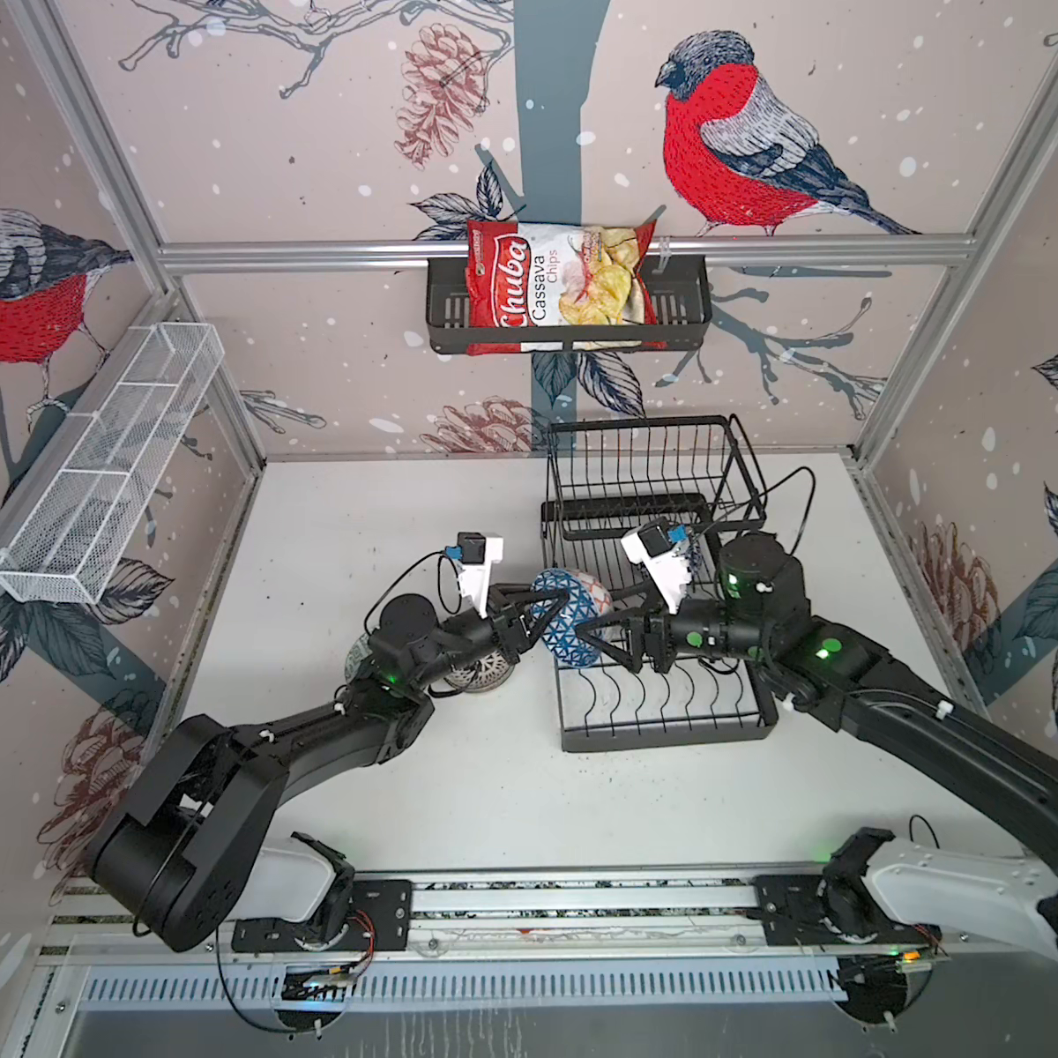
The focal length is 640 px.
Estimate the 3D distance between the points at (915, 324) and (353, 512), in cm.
101.1
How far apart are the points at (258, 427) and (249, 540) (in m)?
0.235
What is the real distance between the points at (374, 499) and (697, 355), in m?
0.646
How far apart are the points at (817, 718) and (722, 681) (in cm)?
35.6
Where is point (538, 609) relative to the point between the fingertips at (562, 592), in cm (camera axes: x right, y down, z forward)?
-2.9, 2.2, 0.6
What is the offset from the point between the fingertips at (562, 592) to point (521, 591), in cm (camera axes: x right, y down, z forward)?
-4.9, -0.2, -0.5
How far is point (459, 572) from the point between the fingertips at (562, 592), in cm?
13.2
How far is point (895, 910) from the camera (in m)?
0.616
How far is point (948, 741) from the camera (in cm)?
48.4
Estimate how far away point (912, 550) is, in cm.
113.9
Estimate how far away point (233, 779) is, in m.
0.446
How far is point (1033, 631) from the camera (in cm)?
86.2
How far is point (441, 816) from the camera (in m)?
0.834
